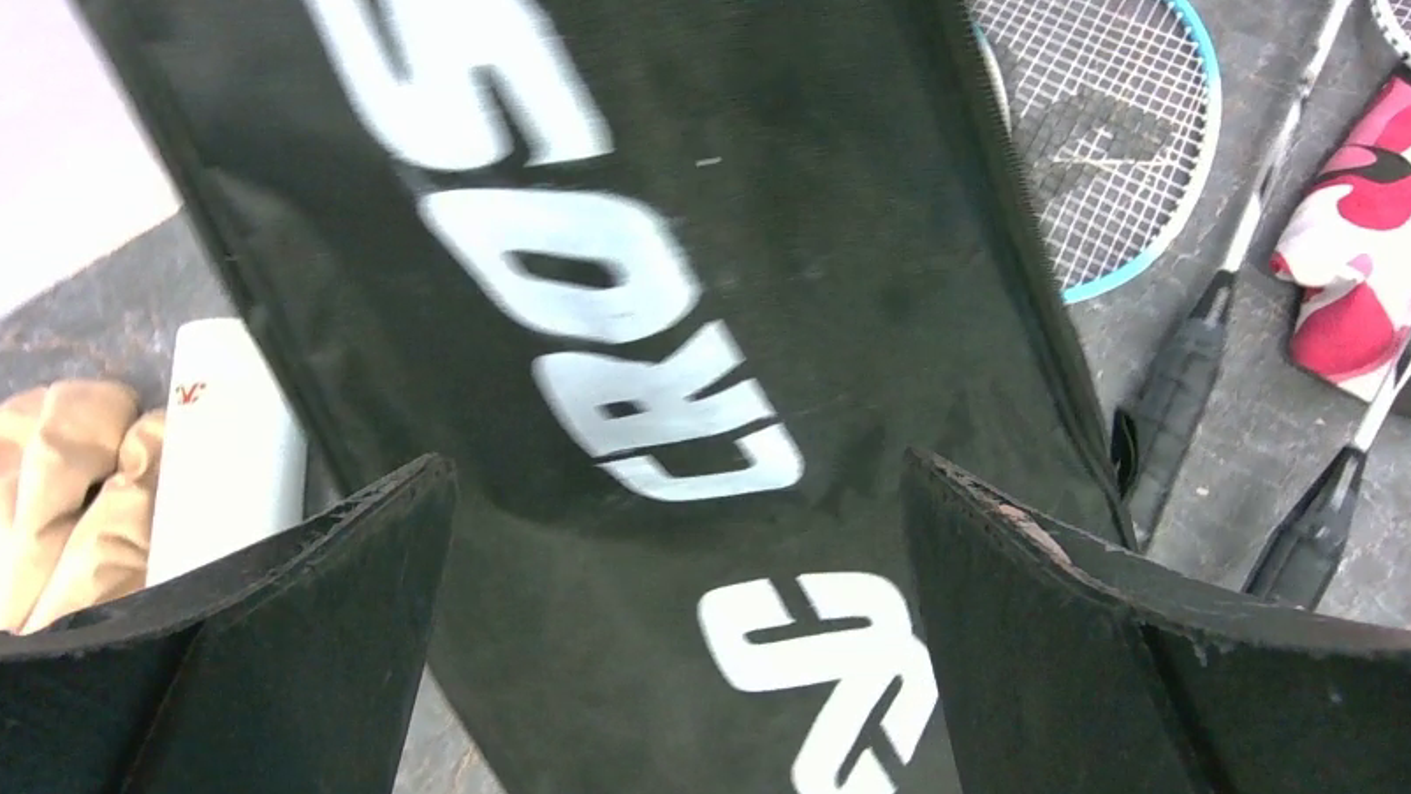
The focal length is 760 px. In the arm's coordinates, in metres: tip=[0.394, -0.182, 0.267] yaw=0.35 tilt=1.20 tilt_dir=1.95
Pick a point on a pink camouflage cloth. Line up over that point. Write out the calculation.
Pink camouflage cloth: at (1350, 240)
Going straight down, the gripper lands at: (729, 566)
Offset right in the image ≈ 0.315 m
Offset up in the image ≈ 0.149 m
Image right, in the arm's axes = (cos(yaw), sin(yaw)) = (cos(0.35), sin(0.35)) = (0.939, 0.343)
Image up, in the arm's axes = (-sin(yaw), cos(yaw)) = (-0.343, 0.939)
Move = offset right × image right + offset up × image up = 0.315 × (0.939, 0.343) + 0.149 × (-0.343, 0.939) = (0.245, 0.248) m
Goal = tip + move = (0.394, -0.182) + (0.245, 0.248) = (0.639, 0.066) m
Distance to move = √(0.245² + 0.248²) = 0.349 m
Lined up already (within 0.02 m)? 0.349 ≥ 0.02, so no
